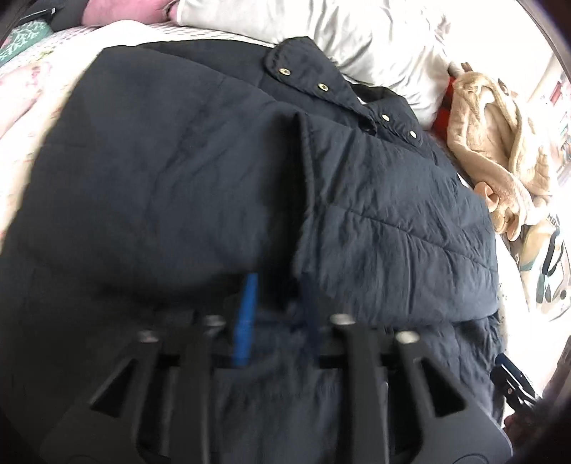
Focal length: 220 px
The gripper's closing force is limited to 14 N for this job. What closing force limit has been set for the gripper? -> The closing force limit is 14 N.
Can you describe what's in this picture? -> A dark, padded garment with snap buttons lies loosely folded in front of the blurry dark fingers of a gripper, with a beige plush item and other light fabrics around it.
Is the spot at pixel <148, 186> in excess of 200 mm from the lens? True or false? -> False
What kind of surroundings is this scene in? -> It looks like a soft surface covered with light-coloured fabrics, some of them patterned.
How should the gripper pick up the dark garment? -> Pinch a fold and lift gently.
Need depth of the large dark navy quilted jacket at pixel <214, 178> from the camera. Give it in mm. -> It's 130 mm away.
